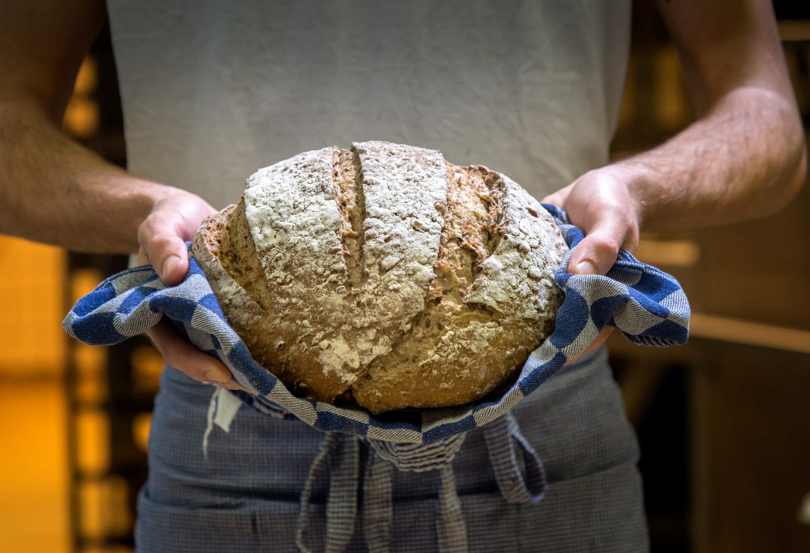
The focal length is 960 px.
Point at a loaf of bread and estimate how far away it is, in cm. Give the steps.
Pixel: (383, 275)
Opposite edges: (195, 255), (561, 294)
Span in pixels = √((561 - 195)² + (294 - 255)²) = 368 px
Real span ≈ 26.0 cm
Depth = focal length · real span / span in pixels = 960 · 26.0 / 368 = 67.8 cm
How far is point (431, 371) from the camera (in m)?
0.658
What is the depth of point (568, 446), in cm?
82.8
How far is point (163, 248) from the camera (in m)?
0.668
